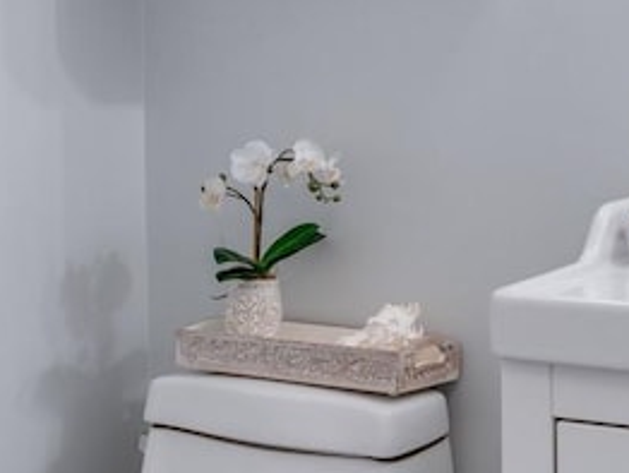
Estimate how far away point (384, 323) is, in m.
1.87
